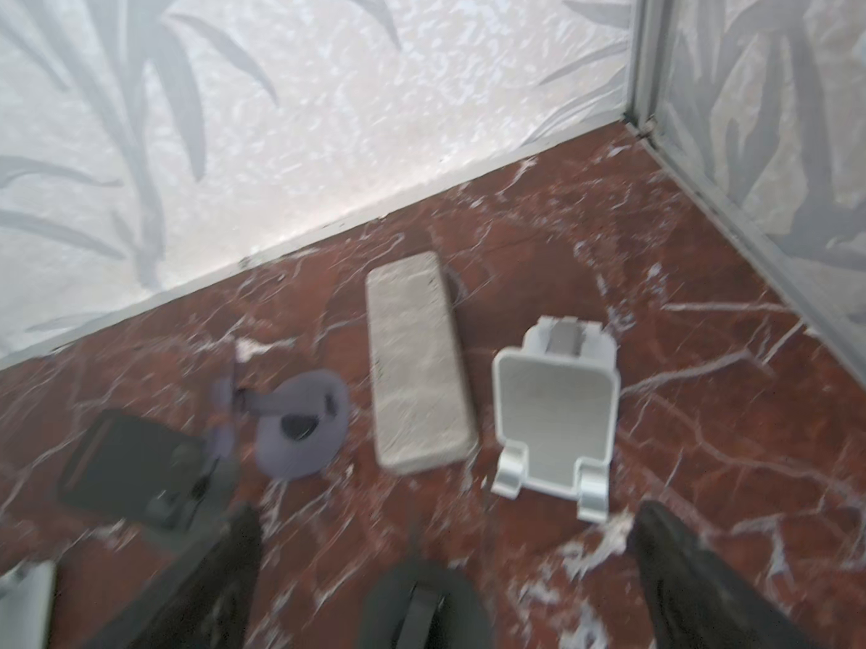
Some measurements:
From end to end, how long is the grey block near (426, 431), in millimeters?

161 mm.

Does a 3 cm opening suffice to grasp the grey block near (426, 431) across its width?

No.

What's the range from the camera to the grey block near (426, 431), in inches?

11.0 in.

